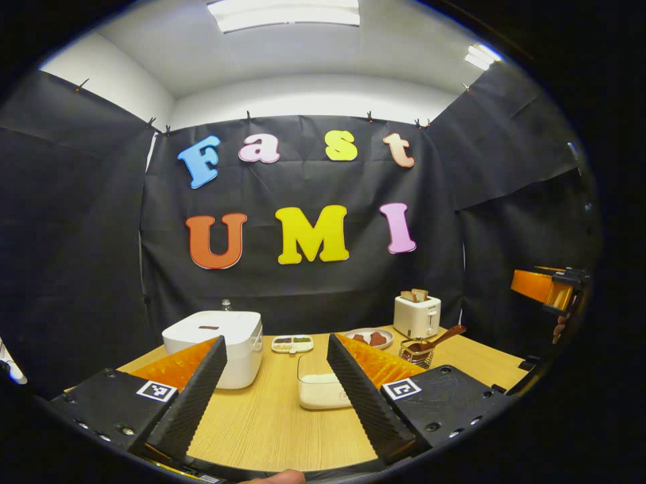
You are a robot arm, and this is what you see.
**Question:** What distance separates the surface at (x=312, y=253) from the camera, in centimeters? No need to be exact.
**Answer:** Roughly 102 centimeters from the viewpoint.

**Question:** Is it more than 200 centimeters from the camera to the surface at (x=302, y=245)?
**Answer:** no

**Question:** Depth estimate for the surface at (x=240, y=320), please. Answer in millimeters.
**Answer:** It's about 521 millimeters away.

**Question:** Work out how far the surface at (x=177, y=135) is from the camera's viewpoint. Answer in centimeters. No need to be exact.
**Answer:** 100 centimeters from the camera.

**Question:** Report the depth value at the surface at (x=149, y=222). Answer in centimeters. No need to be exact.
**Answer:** Depth: 86 centimeters.

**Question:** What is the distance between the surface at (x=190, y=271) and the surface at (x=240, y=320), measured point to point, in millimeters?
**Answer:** Around 571 millimeters.

